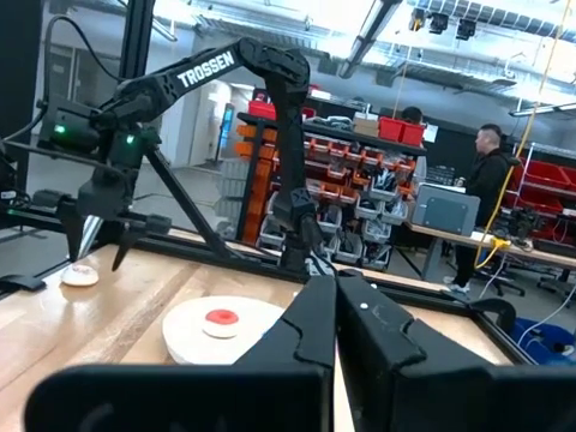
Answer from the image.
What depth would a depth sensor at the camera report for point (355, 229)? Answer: 88.6 in
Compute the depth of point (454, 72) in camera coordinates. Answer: 181.1 in
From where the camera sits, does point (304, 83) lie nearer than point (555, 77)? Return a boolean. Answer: True
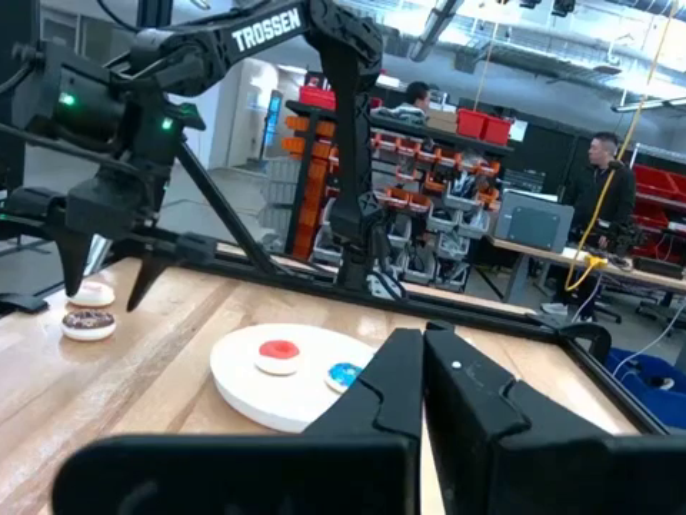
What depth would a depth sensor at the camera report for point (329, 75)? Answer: 24.4 in
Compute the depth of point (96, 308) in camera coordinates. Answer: 22.1 in
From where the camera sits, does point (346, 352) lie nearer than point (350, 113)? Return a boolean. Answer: True
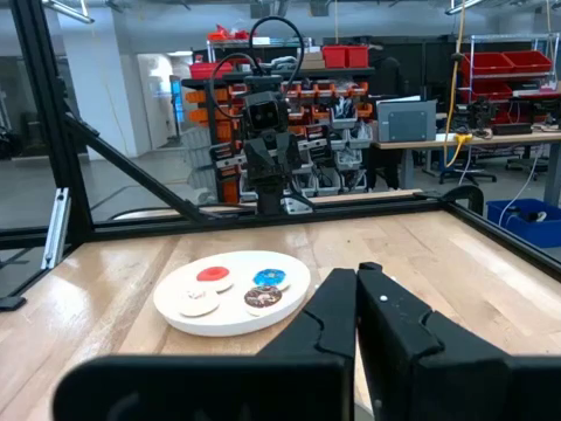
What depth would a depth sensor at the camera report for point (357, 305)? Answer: 3.1 in
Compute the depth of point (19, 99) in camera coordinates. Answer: 179.3 in
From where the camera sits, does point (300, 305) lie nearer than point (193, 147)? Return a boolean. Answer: True
